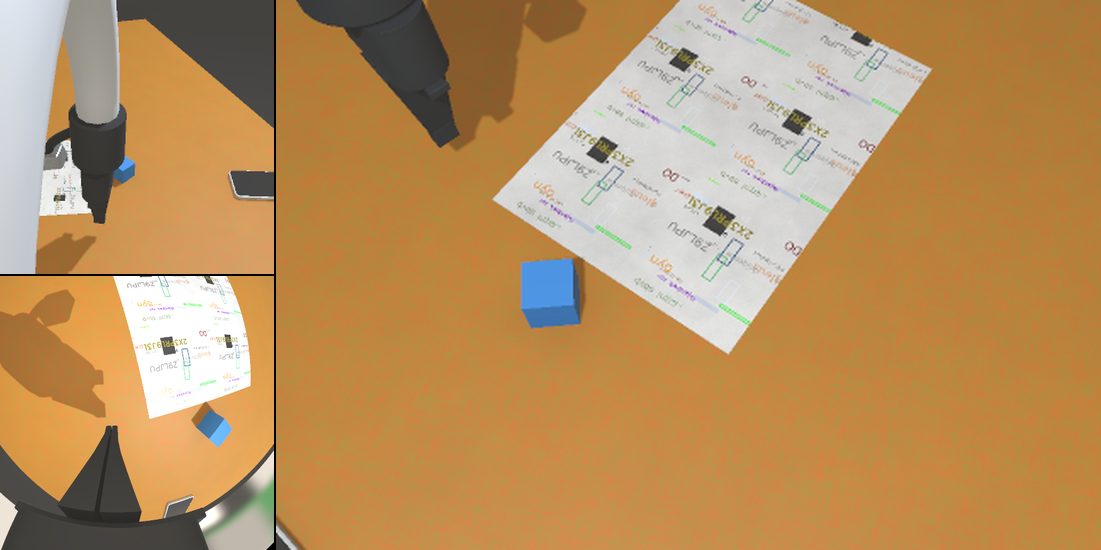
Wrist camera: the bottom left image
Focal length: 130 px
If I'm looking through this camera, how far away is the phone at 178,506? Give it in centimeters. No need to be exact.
Estimated at 26 cm.
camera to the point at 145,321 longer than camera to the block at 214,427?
no
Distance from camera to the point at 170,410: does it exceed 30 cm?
no
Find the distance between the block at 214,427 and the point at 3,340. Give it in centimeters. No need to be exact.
Close to 32 cm.
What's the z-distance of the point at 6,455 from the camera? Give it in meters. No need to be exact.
It's about 1.06 m away.
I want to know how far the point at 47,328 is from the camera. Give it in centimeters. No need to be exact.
Somewhere near 10 cm.
